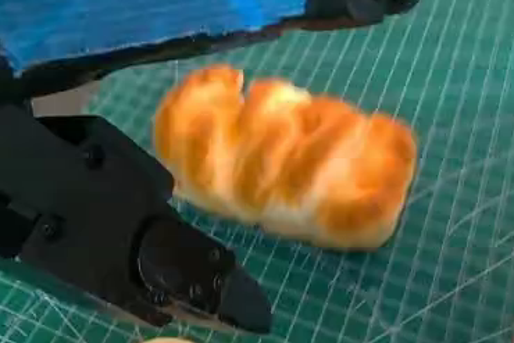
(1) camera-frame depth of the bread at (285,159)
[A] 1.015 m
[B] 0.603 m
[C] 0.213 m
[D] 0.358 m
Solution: C
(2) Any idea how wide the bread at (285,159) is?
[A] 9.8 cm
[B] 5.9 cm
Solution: B
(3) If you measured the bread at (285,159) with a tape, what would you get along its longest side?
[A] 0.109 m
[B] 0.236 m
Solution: A
